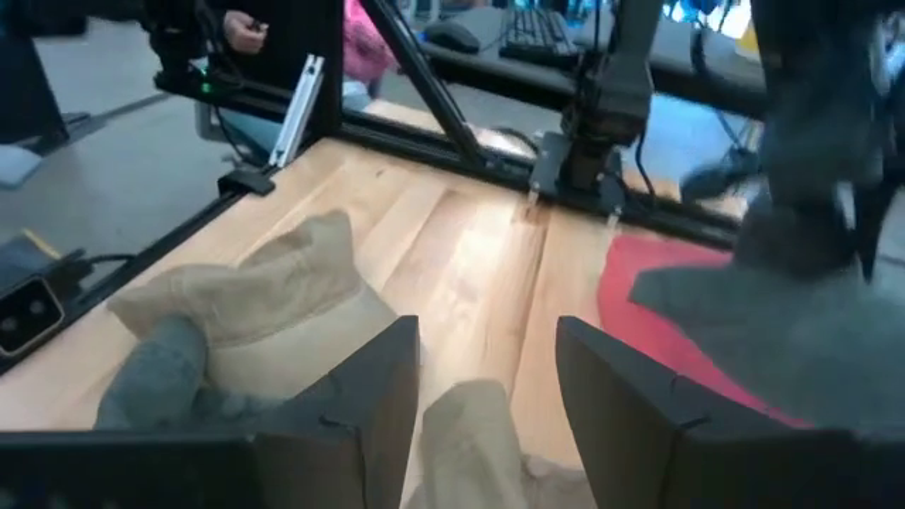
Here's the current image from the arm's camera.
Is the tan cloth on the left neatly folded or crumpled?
The tan cloth is crumpled, with part of it bunched up into a peak.
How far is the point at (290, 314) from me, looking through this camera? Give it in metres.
~0.315m
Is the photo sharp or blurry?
The photo is rather soft and blurry, especially on the right side.
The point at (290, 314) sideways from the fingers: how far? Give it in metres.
Left by 0.120m
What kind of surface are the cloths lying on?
They are lying on a light-coloured wooden tabletop.
